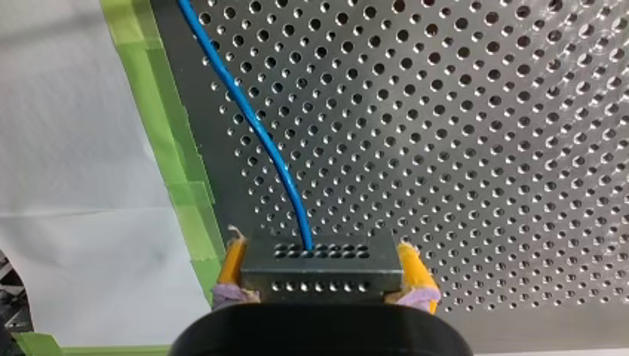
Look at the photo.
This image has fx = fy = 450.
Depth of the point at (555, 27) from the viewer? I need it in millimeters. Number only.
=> 304
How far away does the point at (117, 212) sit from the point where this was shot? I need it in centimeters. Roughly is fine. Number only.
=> 45
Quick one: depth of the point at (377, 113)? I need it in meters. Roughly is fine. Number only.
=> 0.35
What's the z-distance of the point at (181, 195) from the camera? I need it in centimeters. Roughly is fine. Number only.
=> 42
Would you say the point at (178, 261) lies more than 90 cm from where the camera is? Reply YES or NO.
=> NO
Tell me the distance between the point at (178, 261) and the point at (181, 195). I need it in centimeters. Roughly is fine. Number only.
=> 9
